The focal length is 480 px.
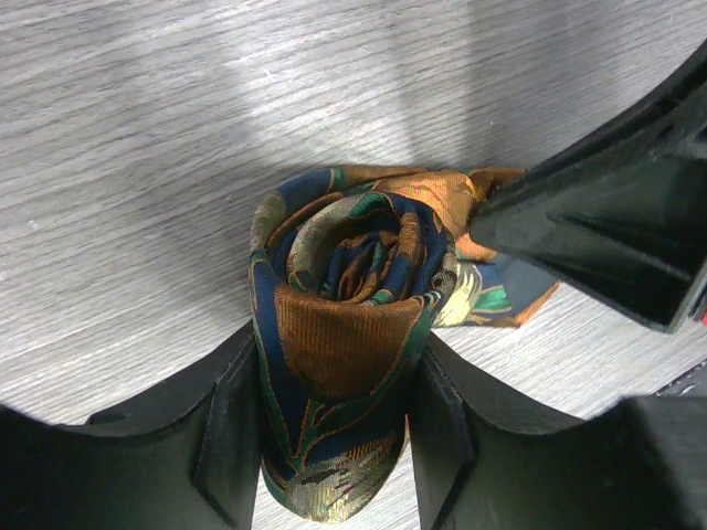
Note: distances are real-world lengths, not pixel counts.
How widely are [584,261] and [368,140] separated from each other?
0.297ft

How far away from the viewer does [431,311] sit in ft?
0.370

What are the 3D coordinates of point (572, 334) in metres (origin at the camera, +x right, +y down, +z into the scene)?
(0.131, 0.041, 0.287)

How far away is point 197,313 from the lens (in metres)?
0.173

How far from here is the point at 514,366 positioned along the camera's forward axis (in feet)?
0.898

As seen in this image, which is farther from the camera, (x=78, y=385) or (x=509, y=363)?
(x=509, y=363)

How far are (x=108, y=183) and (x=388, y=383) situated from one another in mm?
103

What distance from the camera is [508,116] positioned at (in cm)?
20.1

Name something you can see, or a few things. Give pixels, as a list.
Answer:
- tie (350, 265)

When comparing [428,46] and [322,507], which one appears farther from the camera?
[428,46]

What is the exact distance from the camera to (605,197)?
15.5 centimetres

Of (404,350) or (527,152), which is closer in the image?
(404,350)

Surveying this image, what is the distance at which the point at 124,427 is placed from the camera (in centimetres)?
6.0

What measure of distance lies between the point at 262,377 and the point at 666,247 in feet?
0.435

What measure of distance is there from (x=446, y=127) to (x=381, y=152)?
0.099ft

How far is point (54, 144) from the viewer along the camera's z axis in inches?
5.24

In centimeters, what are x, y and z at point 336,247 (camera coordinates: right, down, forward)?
(-0.5, -0.5, 13.6)

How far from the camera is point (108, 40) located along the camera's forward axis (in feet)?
0.424
